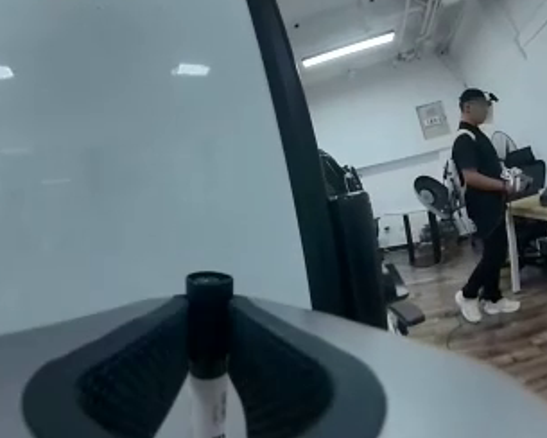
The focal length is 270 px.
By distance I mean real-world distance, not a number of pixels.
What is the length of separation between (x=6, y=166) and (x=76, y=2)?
148 mm

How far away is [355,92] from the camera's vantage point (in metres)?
4.285

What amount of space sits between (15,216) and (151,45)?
15.8cm

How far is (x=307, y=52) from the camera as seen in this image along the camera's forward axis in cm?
370.8

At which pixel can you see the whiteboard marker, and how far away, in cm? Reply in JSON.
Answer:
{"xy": [210, 395], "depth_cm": 11.6}

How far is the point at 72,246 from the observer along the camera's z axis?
144mm

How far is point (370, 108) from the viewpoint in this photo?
4292 millimetres

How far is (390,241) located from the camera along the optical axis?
4.437 m

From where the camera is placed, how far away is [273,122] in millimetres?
158

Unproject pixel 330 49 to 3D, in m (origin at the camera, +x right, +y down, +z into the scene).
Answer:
(0.906, -2.319, 3.387)

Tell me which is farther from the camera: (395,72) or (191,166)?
(395,72)

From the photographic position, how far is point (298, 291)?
16.2 centimetres

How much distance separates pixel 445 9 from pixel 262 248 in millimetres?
4922

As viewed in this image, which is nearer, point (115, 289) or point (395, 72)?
point (115, 289)

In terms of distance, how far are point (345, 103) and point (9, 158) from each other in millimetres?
4793

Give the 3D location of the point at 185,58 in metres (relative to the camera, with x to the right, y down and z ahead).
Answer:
(-0.055, -0.105, 0.150)

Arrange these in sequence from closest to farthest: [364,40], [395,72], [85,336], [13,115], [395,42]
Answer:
[85,336], [13,115], [364,40], [395,42], [395,72]

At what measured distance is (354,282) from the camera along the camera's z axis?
0.514 feet
